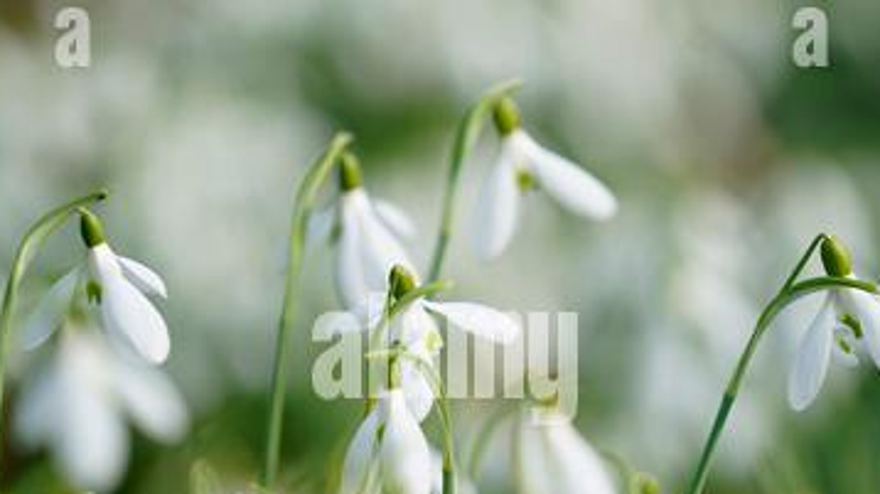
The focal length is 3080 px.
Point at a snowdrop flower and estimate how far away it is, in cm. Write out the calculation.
Position in the image: (424, 330)
Edges: (333, 323), (512, 340)
Size in pixels = √((512 − 333)² + (340 − 323)²) = 180 px
Real size ≈ 3.0 cm
Distance from the camera = focal length × real size / size in pixels = 3080 × 3.0 / 180 = 51.3 cm
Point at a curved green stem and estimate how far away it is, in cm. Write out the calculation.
Position in the image: (291, 293)
Edges: (266, 482), (337, 133)
Size in pixels = √((337 − 266)² + (482 − 133)²) = 356 px
Real size ≈ 6.3 cm
Distance from the camera = focal length × real size / size in pixels = 3080 × 6.3 / 356 = 54.5 cm
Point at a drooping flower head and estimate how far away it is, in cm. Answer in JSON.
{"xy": [854, 335], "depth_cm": 52.6}
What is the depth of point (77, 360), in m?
0.566
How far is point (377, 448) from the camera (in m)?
0.504
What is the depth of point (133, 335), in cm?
50.9
